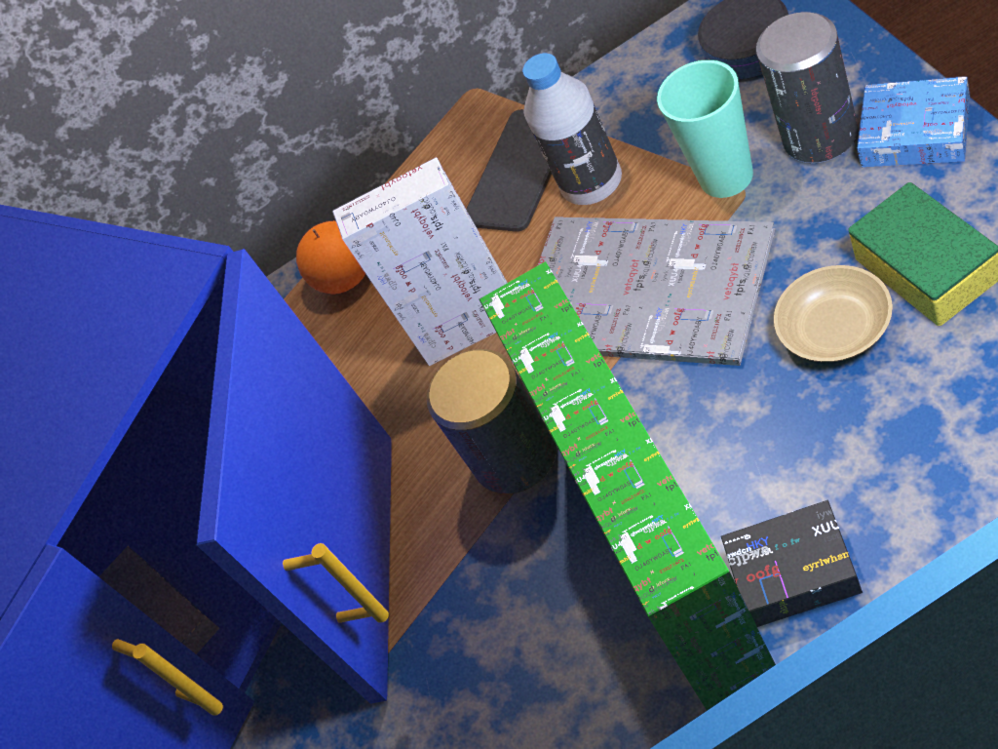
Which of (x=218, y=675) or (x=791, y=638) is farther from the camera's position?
(x=218, y=675)

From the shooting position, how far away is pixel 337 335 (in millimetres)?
1358

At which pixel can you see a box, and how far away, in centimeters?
[914, 122], 122.9 centimeters

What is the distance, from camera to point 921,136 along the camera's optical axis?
1219mm

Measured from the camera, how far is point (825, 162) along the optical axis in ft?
4.174

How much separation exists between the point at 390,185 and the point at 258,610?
0.364m

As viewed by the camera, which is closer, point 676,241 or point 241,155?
point 676,241

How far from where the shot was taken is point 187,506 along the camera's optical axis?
1.293 m

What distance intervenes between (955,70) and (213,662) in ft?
5.498

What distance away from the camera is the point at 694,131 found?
1210 mm

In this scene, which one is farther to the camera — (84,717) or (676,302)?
(676,302)

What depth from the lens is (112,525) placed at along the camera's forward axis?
1.311 metres

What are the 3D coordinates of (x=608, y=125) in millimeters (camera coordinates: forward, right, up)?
(1389, 104, 237)

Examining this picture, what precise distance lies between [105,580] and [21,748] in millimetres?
296

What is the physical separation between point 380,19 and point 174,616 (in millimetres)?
793

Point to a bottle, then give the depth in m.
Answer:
(569, 133), 1.267 m

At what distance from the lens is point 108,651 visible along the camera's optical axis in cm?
101.2

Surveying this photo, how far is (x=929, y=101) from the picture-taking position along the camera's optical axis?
1236mm

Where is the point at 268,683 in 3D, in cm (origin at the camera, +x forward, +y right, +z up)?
(117.4, -18.5, -24.8)
